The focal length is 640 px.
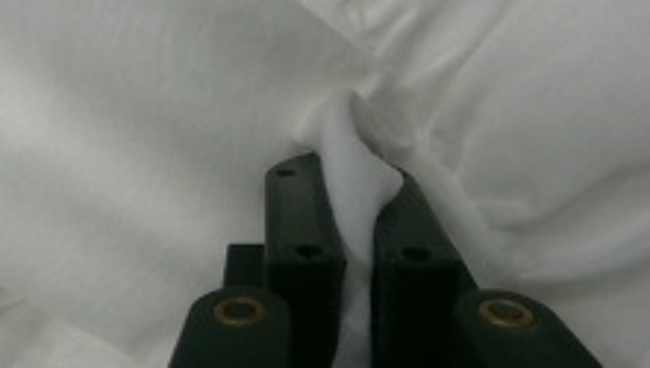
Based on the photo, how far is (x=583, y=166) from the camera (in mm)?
114

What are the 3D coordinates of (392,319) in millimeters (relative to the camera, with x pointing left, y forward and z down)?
(-8, 79, 17)

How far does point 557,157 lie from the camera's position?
0.116 m

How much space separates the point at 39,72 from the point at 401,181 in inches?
3.10

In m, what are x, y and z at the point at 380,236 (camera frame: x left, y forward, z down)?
(-0.007, 0.086, 0.007)

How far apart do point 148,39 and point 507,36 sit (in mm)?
69

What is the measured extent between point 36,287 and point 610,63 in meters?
0.118

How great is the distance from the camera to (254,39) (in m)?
0.123

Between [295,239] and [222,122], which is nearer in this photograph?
[295,239]

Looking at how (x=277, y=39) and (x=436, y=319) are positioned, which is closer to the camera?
(x=436, y=319)

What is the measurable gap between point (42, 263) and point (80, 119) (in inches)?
1.19

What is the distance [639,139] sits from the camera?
11.2 centimetres

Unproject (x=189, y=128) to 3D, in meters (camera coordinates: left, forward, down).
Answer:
(0.027, 0.123, -0.011)

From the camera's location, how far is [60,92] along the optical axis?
0.126 m

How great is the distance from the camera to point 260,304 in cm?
7.2

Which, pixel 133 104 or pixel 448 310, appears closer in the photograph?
pixel 448 310

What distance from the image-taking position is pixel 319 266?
79 millimetres

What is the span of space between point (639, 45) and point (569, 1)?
1.6 cm

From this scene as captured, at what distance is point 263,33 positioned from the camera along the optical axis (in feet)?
0.403

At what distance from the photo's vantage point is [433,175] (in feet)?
0.405
